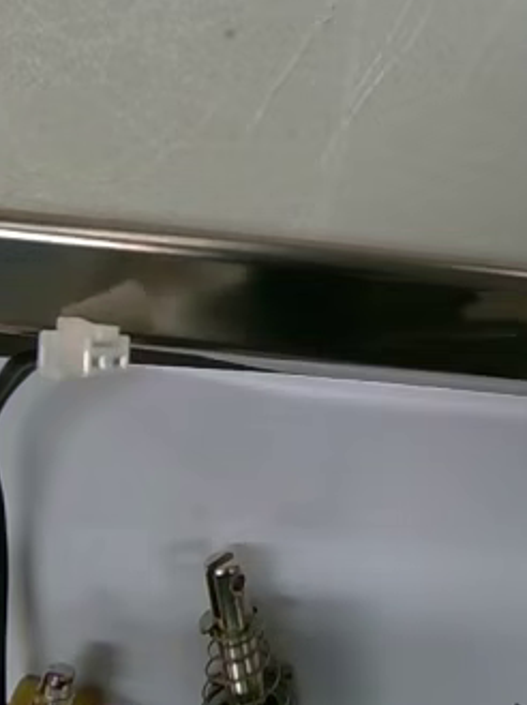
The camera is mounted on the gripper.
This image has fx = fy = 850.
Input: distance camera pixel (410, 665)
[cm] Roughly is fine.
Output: Approx. 13 cm
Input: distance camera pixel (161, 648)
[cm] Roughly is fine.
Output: Approx. 13 cm
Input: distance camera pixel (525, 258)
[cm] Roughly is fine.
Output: Approx. 11 cm
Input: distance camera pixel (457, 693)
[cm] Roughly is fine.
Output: Approx. 13 cm
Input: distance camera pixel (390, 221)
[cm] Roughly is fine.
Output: Approx. 11 cm
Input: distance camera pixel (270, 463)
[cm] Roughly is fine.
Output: Approx. 12 cm
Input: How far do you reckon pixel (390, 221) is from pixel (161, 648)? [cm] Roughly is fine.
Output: Approx. 7 cm
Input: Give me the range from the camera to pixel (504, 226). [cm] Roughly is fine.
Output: Approx. 11 cm
